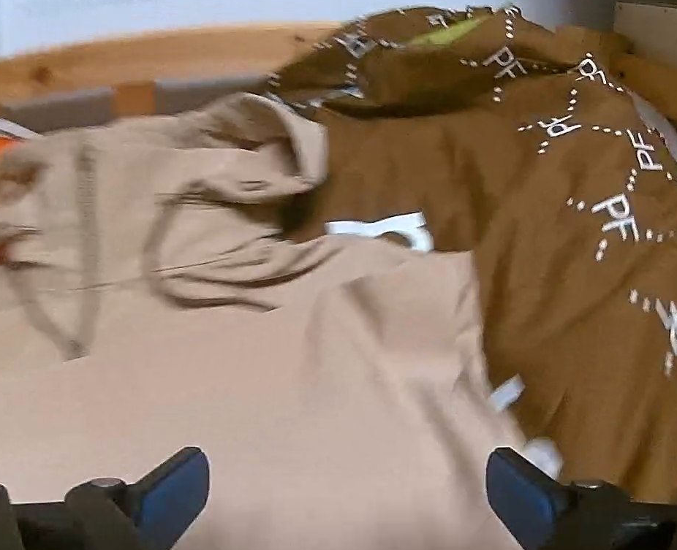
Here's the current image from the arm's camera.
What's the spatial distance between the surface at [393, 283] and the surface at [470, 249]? 7.3cm
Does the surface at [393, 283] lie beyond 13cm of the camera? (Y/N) Y
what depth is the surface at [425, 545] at 20.3cm
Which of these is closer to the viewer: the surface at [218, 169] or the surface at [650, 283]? the surface at [650, 283]
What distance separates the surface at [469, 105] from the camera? 46.3cm
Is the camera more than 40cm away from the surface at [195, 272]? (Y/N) N
